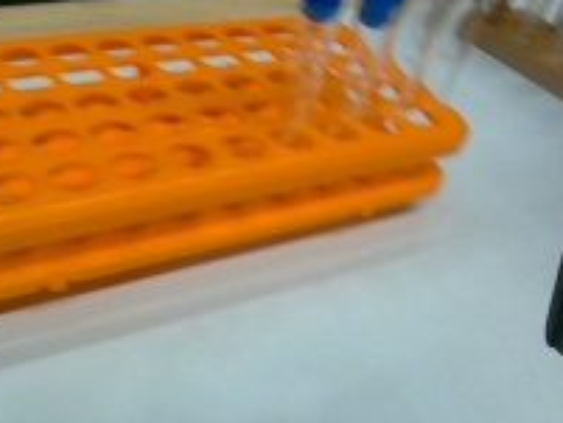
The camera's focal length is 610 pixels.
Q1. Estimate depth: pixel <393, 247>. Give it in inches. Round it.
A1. 11 in

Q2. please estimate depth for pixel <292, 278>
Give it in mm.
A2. 258 mm

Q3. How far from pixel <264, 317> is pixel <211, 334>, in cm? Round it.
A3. 2 cm

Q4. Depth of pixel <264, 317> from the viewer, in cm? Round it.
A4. 24 cm

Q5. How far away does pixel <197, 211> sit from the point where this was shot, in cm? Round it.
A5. 23 cm

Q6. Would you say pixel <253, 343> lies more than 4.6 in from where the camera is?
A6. yep

